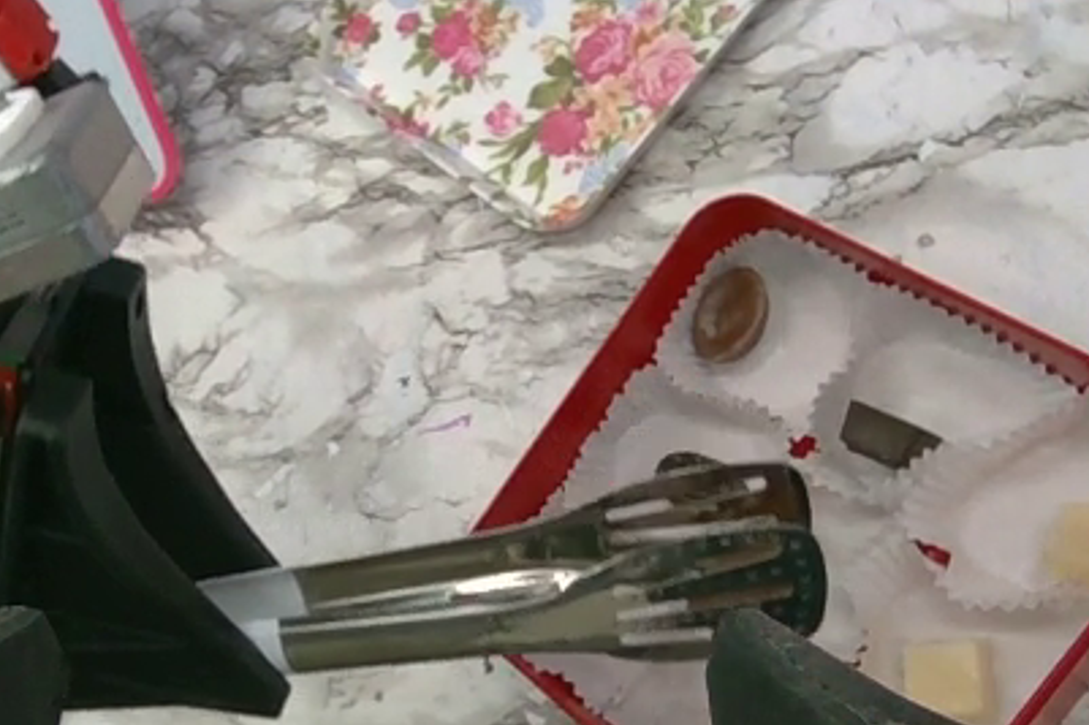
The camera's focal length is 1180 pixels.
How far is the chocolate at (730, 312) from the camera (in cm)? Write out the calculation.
Real size: about 3.4 cm
Endpoints: (730, 270), (730, 362)
Size in pixels = 362 - 270 = 92 px
Distance = focal length * real size / size in pixels = 1180 * 3.4 / 92 = 43.6 cm
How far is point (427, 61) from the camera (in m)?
0.576
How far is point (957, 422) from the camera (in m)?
0.400
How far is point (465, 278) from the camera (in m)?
0.535
